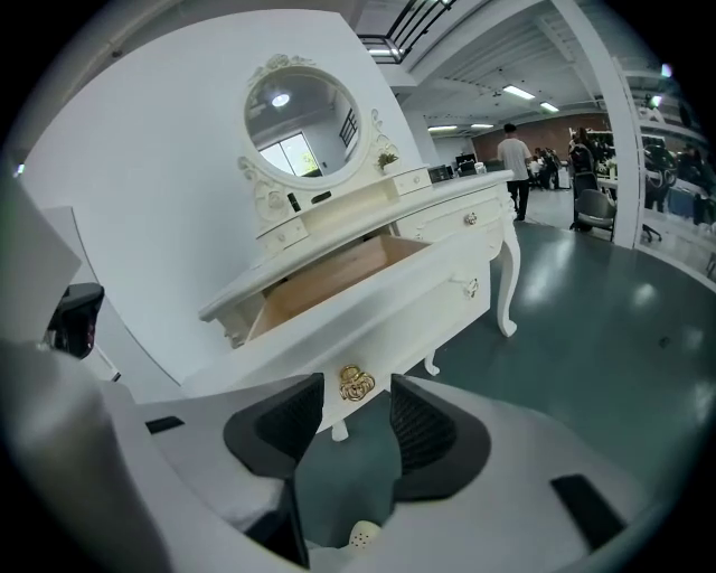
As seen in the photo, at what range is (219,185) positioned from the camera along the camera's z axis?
51.8 cm

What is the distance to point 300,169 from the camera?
4697 millimetres

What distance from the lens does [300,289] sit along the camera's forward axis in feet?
1.293

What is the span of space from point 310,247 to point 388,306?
0.225 metres

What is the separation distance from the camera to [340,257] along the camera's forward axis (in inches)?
15.78

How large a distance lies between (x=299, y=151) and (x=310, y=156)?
0.402 m

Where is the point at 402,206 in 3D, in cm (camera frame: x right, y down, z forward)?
(9.4, -18.4, 33.9)

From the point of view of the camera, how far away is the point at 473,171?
403.4 centimetres

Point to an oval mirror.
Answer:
(302, 121)

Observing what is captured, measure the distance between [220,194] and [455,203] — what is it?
0.860 metres

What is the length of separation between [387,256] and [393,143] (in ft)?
1.952

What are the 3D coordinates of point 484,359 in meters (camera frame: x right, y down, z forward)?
(0.596, 0.327, 0.660)

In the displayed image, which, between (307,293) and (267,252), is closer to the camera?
(307,293)

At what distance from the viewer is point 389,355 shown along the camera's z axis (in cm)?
15.6

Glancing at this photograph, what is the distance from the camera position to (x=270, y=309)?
0.338 m

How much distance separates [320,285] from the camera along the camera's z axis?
40.8 centimetres

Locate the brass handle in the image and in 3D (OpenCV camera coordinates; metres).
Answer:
[357, 384], at (-0.002, 0.084, 0.140)

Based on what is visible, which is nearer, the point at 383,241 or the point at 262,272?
the point at 262,272

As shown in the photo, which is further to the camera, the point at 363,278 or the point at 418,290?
the point at 363,278
